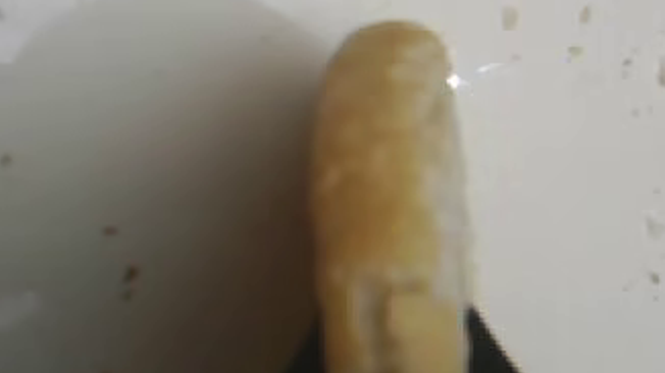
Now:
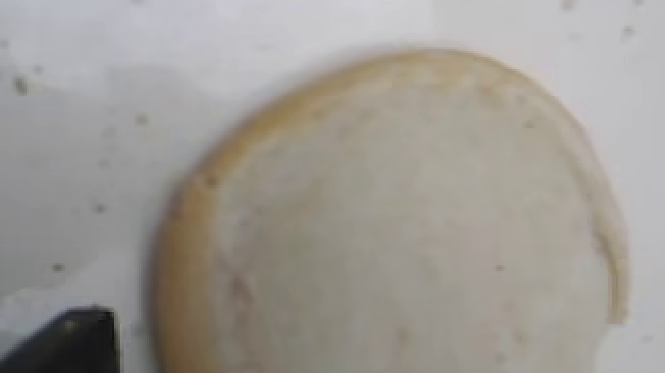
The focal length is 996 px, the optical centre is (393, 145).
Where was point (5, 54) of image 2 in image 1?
out of view
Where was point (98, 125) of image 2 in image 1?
out of view
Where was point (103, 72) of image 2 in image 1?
out of view
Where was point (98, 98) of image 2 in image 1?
out of view
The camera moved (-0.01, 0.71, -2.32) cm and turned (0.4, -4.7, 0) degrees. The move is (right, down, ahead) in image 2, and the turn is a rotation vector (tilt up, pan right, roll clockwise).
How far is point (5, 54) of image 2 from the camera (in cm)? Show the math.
Match in image 1: out of view, so can't triangulate
Depth ≈ 15.4 cm
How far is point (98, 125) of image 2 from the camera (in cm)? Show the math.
Match in image 1: out of view, so can't triangulate
Depth ≈ 16.2 cm
